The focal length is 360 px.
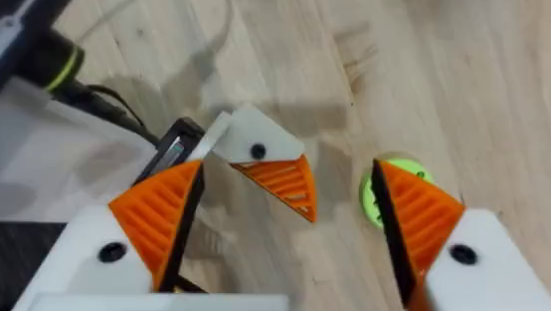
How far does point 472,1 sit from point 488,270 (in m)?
0.422

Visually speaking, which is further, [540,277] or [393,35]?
[540,277]

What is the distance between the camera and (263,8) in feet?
1.343

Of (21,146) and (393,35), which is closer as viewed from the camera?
(21,146)

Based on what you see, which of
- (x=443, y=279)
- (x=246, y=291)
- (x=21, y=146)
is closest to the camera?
(x=443, y=279)

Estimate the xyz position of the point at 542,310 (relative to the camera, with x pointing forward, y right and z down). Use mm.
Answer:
(93, 69, 40)

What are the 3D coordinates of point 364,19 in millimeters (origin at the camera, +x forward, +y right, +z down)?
(418, 103, -157)

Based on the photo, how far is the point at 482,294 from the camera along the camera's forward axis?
0.317 feet

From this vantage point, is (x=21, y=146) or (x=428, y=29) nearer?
(x=21, y=146)

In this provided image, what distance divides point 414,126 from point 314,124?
0.122 meters

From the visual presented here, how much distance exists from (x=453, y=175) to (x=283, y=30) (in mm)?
272

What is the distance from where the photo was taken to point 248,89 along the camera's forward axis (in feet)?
1.376

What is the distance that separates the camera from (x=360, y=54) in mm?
423

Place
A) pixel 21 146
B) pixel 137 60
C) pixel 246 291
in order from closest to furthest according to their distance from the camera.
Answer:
pixel 21 146 < pixel 137 60 < pixel 246 291

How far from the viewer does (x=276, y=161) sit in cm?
25.4

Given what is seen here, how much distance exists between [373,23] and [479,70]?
14.4 cm

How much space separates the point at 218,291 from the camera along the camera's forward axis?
1.465ft

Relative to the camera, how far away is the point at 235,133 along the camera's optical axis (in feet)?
0.793

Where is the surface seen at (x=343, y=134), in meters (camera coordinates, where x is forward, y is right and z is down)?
(0.433, 0.081, -0.026)

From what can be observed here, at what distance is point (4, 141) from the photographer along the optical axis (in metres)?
0.137

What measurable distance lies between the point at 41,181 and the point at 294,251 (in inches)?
12.91

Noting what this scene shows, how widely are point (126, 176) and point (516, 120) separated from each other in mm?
455

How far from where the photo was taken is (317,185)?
43.8cm
